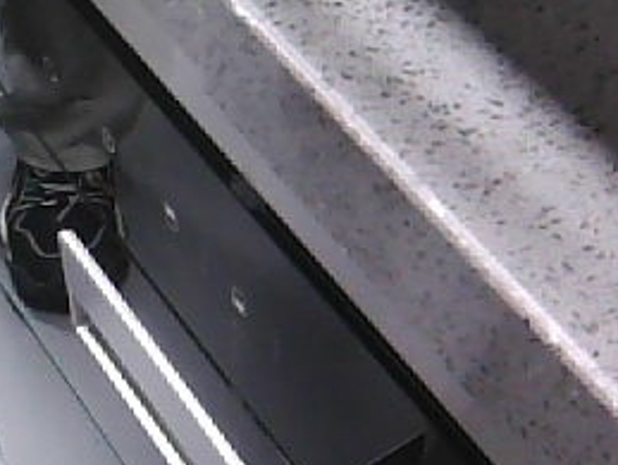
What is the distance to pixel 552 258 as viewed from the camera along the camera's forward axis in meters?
0.236

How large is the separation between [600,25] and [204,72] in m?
0.105

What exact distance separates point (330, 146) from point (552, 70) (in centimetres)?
5.7

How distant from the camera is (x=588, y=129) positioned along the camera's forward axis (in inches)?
10.44

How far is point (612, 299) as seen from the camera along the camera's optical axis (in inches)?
9.03

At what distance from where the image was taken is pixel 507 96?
27.2cm

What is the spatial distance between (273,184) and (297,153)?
0.083ft

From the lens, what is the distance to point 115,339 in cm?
55.1

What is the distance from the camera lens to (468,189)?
25.0cm

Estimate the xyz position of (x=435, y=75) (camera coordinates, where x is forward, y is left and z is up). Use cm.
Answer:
(27.6, -3.0, 3.7)

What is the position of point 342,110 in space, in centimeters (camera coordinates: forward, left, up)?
(26.8, -0.8, 2.7)

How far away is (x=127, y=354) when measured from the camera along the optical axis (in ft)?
1.773

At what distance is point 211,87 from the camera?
1.053 ft

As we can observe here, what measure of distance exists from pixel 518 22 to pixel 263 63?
0.064m

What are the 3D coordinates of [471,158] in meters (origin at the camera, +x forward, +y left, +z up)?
(0.257, -0.036, 0.016)

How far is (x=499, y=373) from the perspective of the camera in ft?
0.788
